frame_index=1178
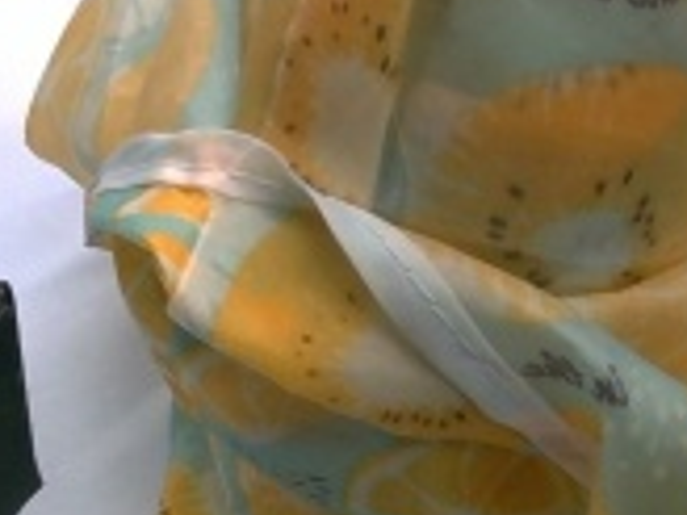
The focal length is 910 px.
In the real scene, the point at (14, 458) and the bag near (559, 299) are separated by 68 millimeters, point to point.
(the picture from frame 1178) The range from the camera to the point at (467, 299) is 112 millimeters.
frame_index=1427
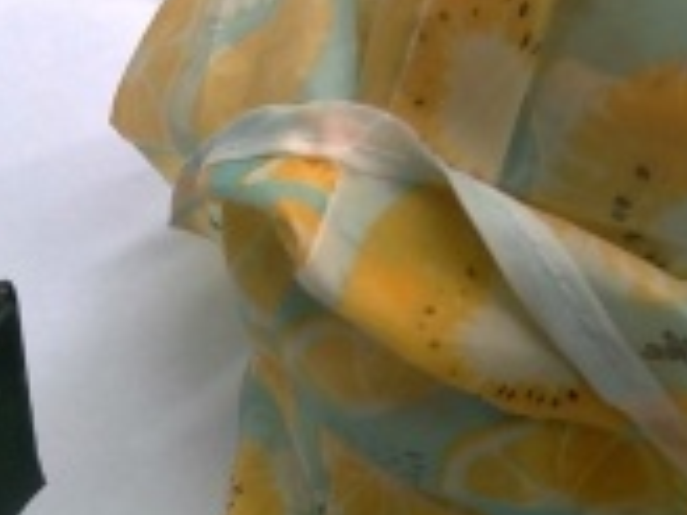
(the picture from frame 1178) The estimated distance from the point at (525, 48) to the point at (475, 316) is 33 millimeters.
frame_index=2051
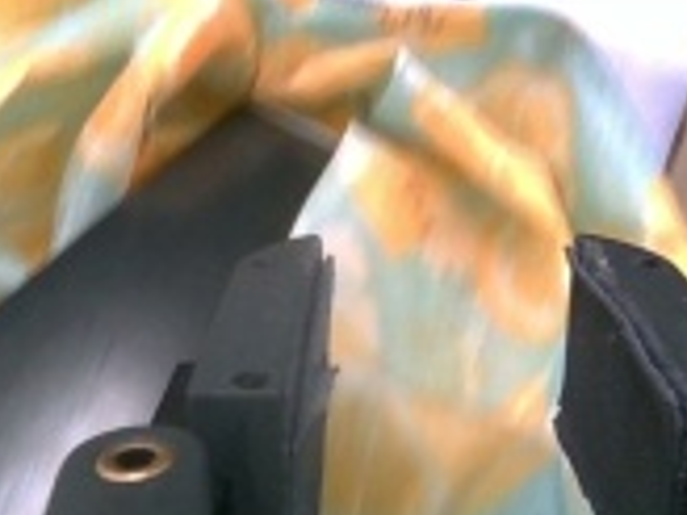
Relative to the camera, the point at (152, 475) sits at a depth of 67 millimeters.
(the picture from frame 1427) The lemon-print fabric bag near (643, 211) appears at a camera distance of 115 millimeters.
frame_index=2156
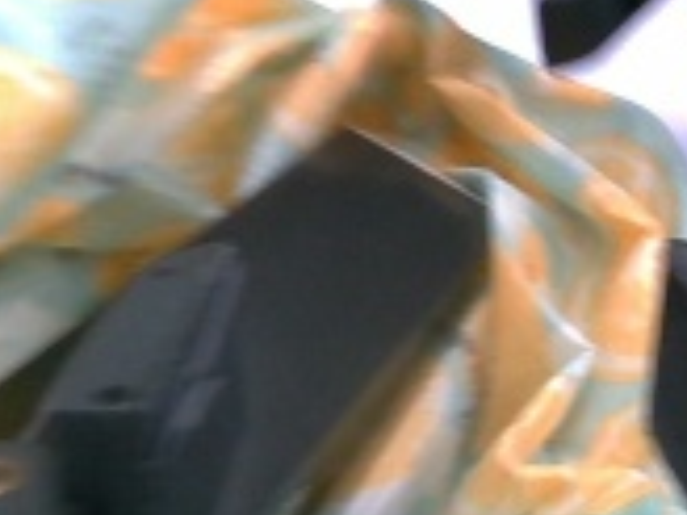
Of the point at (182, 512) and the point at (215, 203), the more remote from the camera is the point at (215, 203).
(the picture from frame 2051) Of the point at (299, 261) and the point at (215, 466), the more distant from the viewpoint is the point at (299, 261).
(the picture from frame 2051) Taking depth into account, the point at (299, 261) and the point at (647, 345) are 37 millimeters apart.
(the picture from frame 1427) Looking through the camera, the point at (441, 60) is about 115 millimeters away.
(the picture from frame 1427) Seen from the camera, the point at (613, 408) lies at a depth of 125 millimeters.
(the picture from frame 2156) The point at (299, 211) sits 205 millimeters from the camera.
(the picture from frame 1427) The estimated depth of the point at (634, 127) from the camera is 110 millimeters.
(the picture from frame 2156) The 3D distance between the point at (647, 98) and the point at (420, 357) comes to 251 millimeters.
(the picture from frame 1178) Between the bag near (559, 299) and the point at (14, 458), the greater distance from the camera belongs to the bag near (559, 299).
